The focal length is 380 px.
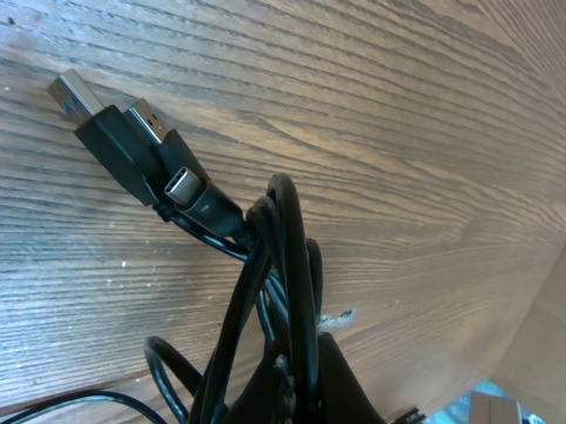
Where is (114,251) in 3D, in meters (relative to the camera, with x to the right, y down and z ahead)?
(-0.077, 0.018, 0.183)

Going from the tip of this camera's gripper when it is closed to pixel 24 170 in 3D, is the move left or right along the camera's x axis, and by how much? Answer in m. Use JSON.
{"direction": "left", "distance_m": 0.102}

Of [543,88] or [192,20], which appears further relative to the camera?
[543,88]

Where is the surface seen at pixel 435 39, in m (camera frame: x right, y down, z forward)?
(0.104, -0.118, 0.253)

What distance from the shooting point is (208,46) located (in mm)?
168

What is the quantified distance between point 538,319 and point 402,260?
669mm

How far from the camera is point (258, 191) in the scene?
8.57 inches

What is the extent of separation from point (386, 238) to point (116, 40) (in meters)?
0.246

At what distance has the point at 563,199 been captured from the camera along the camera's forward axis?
61.7 cm

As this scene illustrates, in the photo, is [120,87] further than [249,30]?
No

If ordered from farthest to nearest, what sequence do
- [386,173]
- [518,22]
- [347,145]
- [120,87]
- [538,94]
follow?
[538,94] > [518,22] > [386,173] > [347,145] > [120,87]

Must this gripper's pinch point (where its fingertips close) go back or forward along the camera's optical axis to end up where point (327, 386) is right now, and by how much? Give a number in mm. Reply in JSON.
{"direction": "back", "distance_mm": 30}

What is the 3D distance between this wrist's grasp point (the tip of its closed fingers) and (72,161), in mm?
121

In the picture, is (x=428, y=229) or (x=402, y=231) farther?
(x=428, y=229)

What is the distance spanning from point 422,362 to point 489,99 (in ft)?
1.184

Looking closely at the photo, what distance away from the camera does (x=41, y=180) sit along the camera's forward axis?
0.154 meters

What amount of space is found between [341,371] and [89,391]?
190 millimetres

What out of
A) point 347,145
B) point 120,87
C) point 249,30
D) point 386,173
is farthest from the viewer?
point 386,173

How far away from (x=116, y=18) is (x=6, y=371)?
0.519 ft

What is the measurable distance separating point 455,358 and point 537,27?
0.505 metres

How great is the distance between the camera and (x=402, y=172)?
11.63 inches

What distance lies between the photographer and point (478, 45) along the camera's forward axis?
285 millimetres

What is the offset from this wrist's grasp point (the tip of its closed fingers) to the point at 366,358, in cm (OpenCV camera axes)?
(8.3, 12.2, 30.6)

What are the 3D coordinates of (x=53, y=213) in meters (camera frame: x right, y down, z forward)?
(-0.092, 0.001, 0.161)

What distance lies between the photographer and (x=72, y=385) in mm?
200

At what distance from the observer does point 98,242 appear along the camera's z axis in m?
0.177

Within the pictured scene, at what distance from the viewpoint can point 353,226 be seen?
28.7 cm
